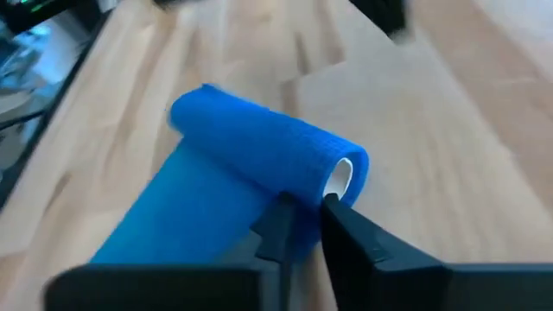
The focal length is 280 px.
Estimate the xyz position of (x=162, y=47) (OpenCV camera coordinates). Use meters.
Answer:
(-0.115, -0.106, 0.269)

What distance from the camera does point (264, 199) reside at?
0.112 meters

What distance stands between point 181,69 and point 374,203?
19.2 cm

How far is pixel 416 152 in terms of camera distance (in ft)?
0.393

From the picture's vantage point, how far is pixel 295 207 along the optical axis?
94 mm

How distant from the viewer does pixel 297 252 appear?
0.106m

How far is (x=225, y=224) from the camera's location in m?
0.116

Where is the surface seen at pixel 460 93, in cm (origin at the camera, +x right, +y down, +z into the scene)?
(8.2, -2.9, 12.7)

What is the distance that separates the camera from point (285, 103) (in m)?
0.166

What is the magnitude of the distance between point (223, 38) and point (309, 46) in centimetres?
8.8

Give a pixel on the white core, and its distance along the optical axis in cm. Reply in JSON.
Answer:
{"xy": [343, 174], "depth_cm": 10.5}

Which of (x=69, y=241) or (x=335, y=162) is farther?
(x=69, y=241)

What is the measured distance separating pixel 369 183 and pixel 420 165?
0.072 ft

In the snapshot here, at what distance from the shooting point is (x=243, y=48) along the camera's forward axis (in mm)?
215

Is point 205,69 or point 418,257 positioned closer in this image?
point 418,257

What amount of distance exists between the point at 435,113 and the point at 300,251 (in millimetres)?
86

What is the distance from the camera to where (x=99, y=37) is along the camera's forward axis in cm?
35.1

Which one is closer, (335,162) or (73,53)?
(335,162)
